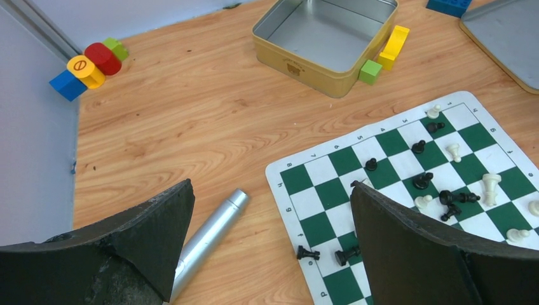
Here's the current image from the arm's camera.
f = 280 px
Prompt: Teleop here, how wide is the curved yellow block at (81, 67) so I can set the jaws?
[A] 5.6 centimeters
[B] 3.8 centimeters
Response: [B] 3.8 centimeters

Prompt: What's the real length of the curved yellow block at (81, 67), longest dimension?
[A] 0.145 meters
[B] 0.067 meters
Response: [B] 0.067 meters

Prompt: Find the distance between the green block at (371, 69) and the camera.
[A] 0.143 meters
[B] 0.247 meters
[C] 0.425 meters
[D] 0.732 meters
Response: [C] 0.425 meters

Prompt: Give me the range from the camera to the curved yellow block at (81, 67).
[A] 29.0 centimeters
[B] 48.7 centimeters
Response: [B] 48.7 centimeters

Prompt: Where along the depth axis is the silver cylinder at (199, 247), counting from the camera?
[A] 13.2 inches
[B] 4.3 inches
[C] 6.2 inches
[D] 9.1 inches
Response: [A] 13.2 inches

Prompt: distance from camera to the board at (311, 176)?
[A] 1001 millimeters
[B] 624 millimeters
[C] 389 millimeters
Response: [C] 389 millimeters

